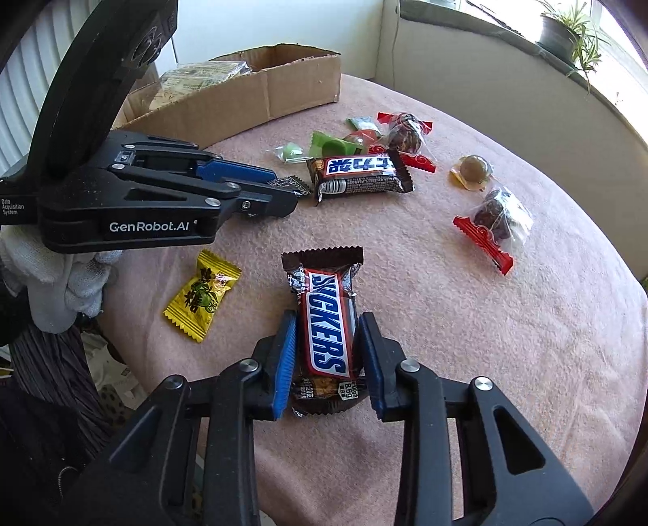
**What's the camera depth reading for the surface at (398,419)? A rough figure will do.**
The depth is 64 millimetres.

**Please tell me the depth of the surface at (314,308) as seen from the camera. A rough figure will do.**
Approximately 108 millimetres.

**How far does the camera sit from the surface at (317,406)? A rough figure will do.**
Around 93 millimetres.

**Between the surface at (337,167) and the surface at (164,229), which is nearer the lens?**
The surface at (164,229).

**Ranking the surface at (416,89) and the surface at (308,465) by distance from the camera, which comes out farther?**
It would be the surface at (416,89).

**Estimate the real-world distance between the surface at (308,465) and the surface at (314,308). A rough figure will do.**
approx 77 millimetres

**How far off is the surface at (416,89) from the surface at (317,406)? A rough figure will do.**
That's roughly 796 millimetres.

